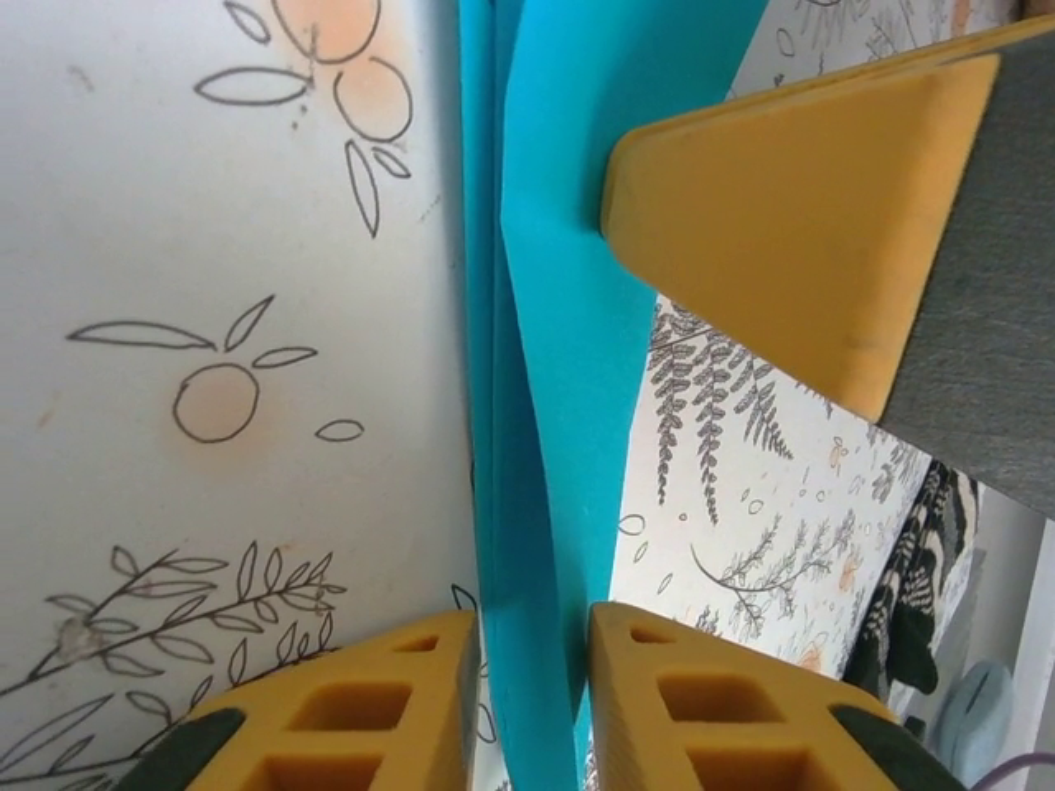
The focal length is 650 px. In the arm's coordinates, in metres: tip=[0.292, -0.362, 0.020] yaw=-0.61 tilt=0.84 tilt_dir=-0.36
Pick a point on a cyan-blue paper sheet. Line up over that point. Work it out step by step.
Cyan-blue paper sheet: pixel (577, 73)
Where the gripper would land: (510, 624)
Gap right in the image ≈ 0.011 m
Gap up in the image ≈ 0.076 m
Image right, in the arm's axes = (cos(yaw), sin(yaw)) = (cos(-0.61), sin(-0.61)) = (0.820, -0.573)
Image up, in the arm's axes = (-sin(yaw), cos(yaw)) = (0.573, 0.820)
Move = gap right · image right + gap up · image up = 0.011 · (0.820, -0.573) + 0.076 · (0.573, 0.820) = (0.053, 0.056) m
Target = tip + move = (0.292, -0.362) + (0.053, 0.056) = (0.345, -0.306) m
Length of the move = √(0.053² + 0.056²) = 0.077 m
Lined up already (within 0.02 m)? 0.077 ≥ 0.02, so no
